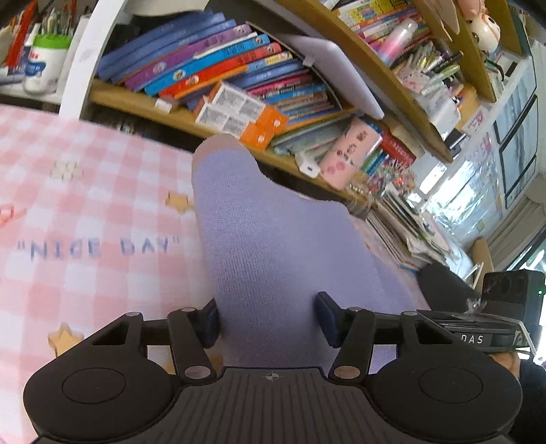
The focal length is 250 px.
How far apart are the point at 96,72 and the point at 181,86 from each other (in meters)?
0.162

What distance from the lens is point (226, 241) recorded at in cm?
13.1

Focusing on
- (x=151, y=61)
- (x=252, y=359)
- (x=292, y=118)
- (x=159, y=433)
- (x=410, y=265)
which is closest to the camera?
(x=159, y=433)

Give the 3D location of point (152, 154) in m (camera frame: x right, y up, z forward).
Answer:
(-0.169, 0.114, 0.314)

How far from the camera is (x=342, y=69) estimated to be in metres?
0.346

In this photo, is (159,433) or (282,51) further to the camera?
(282,51)

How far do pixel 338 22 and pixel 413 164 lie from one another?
1.897 feet

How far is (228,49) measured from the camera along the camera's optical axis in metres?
0.351

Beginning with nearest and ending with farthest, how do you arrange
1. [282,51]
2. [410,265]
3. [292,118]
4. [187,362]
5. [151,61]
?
[187,362]
[151,61]
[282,51]
[292,118]
[410,265]

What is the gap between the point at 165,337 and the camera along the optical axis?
84mm

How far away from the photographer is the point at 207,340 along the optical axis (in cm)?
9.8

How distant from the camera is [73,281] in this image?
140 mm

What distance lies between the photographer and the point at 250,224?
0.137 metres

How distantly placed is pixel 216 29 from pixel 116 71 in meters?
0.184

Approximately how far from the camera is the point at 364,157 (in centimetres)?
52.4

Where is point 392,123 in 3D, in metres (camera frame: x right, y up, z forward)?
(0.329, 0.310, 0.600)

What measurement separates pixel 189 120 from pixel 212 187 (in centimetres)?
29.6

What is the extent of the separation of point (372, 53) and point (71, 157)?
19.91 inches

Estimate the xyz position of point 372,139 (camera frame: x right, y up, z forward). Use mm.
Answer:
(216, 211, 498)

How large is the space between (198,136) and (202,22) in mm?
214

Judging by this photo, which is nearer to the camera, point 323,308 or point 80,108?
point 323,308

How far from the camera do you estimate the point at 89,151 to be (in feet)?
0.789

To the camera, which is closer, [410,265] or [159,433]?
[159,433]
